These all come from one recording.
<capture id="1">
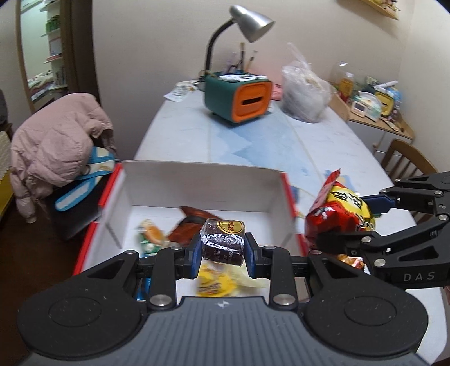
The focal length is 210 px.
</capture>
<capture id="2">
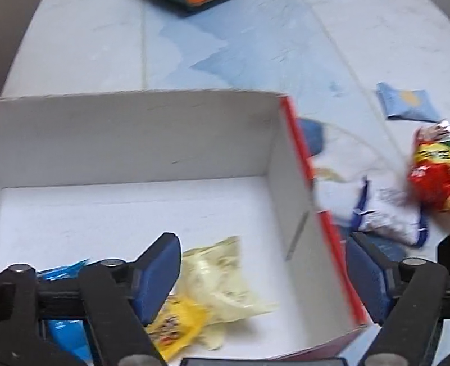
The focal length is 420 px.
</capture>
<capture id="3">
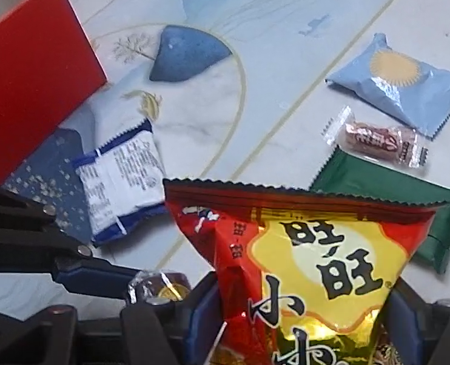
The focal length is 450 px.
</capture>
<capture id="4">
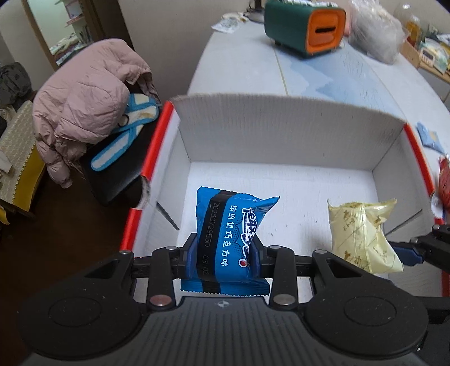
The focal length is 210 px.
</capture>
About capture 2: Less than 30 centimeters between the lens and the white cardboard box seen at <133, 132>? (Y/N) N
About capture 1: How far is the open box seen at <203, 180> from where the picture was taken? 35.6 centimeters
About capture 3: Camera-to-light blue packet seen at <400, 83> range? 28.0 centimeters
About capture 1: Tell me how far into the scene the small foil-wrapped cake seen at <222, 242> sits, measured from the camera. 13.2 centimeters
